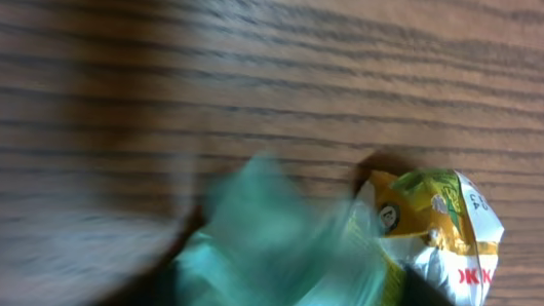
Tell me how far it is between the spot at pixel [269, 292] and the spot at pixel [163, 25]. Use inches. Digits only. 3.4
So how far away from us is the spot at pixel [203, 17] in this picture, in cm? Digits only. 9.5
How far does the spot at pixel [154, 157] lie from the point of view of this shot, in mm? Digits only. 103
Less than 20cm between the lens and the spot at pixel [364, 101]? Yes.
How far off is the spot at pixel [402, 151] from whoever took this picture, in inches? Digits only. 5.2
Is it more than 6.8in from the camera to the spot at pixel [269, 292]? No.
